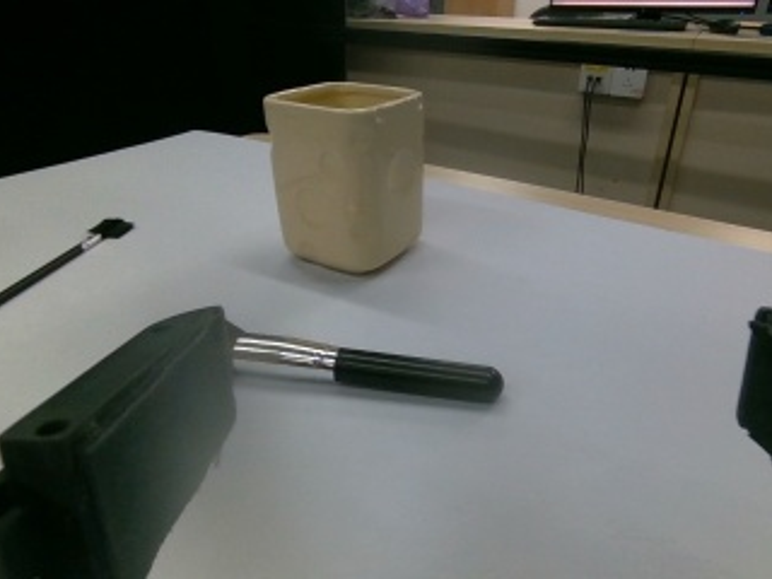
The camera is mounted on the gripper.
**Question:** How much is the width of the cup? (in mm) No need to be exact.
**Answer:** Approximately 96mm

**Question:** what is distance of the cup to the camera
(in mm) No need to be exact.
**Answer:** Approximately 299mm

